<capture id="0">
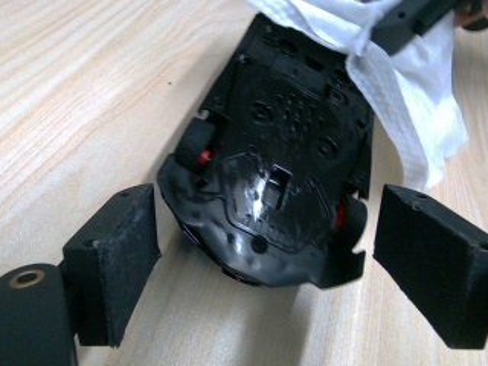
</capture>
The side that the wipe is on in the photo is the right.
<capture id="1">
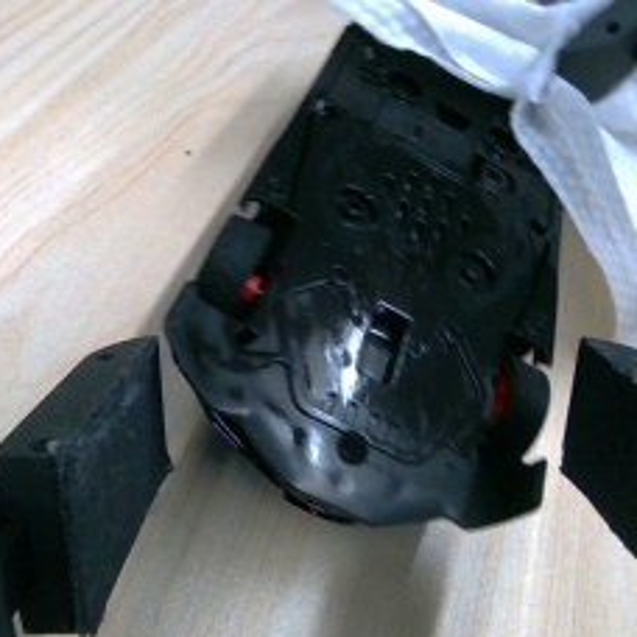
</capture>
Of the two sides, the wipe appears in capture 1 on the right.
